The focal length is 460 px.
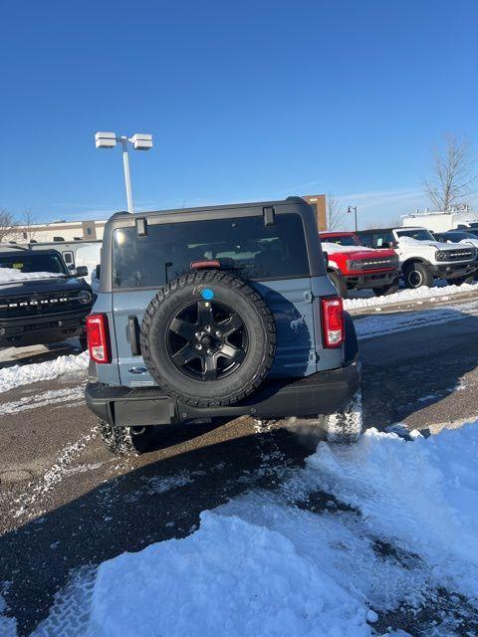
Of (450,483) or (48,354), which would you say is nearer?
(450,483)

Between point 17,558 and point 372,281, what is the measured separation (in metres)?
11.2

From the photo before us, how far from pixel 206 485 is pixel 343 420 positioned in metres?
1.16

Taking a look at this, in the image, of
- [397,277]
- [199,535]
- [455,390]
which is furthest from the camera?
[397,277]

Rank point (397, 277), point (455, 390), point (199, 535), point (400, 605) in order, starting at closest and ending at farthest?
point (400, 605), point (199, 535), point (455, 390), point (397, 277)

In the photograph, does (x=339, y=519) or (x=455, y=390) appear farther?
(x=455, y=390)

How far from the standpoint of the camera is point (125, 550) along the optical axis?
8.85 feet

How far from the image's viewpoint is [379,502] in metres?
2.97

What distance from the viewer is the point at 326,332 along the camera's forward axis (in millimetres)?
3281

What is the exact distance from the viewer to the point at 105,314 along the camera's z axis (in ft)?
10.9

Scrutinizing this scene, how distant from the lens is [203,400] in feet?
9.93

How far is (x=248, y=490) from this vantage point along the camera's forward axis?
127 inches

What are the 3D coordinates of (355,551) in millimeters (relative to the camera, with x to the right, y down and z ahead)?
(631, 1270, 2527)

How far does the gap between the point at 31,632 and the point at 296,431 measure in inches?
99.4

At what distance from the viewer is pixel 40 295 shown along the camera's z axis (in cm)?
740

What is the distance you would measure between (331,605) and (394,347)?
5.48 m

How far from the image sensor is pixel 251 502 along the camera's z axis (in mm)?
3047

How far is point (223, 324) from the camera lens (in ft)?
9.94

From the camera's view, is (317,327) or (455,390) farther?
(455,390)

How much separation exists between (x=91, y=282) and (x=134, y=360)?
397 inches

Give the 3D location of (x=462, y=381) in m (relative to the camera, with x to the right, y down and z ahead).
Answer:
(2.60, 0.74, 5.41)

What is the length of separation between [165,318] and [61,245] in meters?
23.9

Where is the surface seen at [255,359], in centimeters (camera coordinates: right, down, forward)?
(11, 27, 298)
